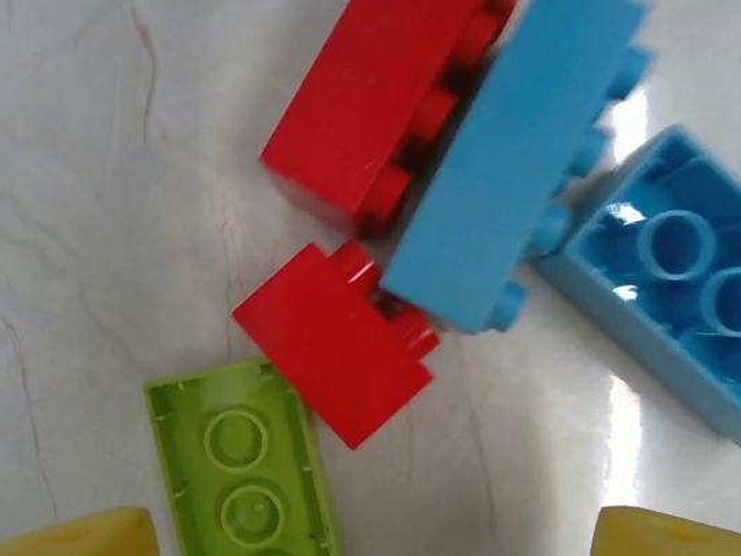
grip width for the small red brick near (334, 344) - 0.8 inches
the light blue brick near (516, 152) distance from lens - 3.5 inches
farthest of the long red brick near (378, 117) and the lime brick near (248, 530) - The lime brick
d(the small red brick near (334, 344), the long red brick near (378, 117)) - 1.5 inches
depth reading for the upturned blue brick near (708, 296) - 3.9 inches
the small red brick near (334, 344) range from camera - 3.6 inches
